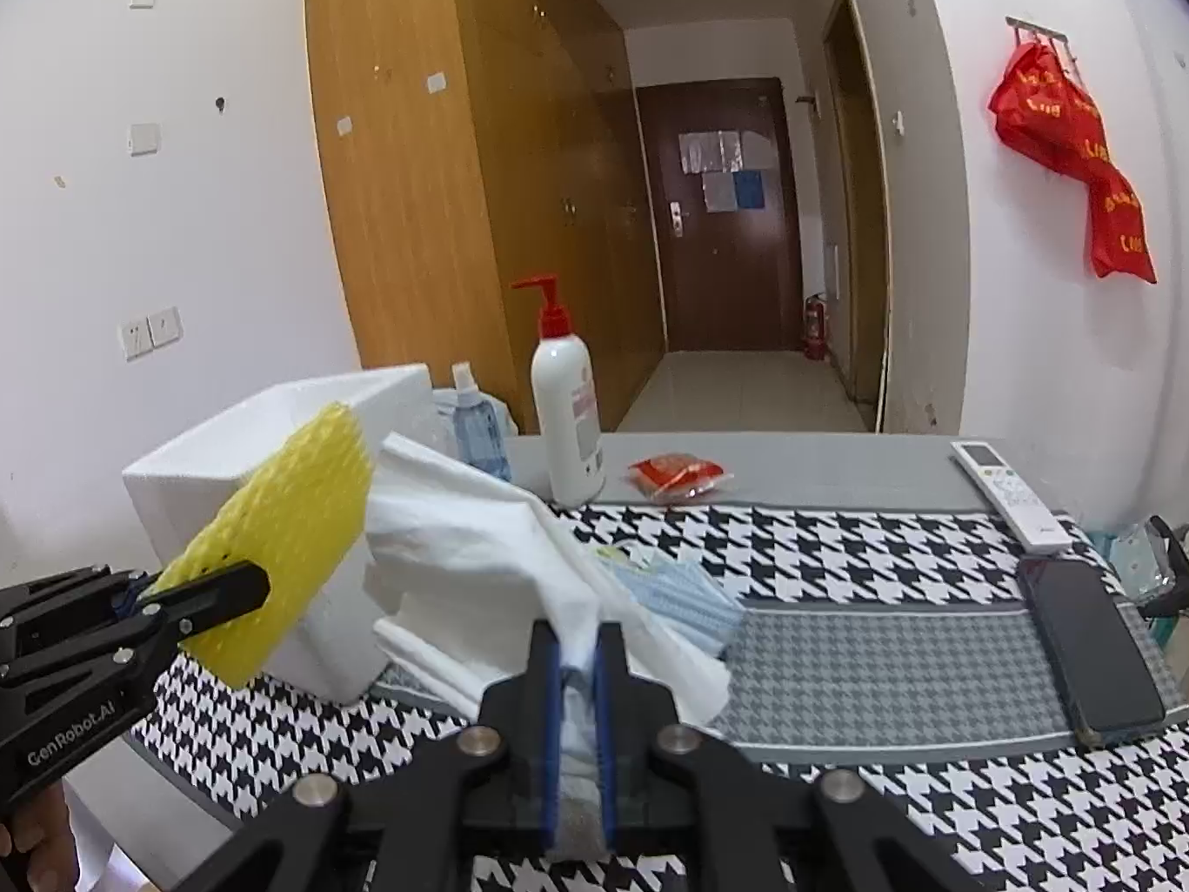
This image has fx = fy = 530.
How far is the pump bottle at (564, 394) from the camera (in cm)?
44.7
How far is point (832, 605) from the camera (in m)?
0.30
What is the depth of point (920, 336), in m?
1.36
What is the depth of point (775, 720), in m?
0.24
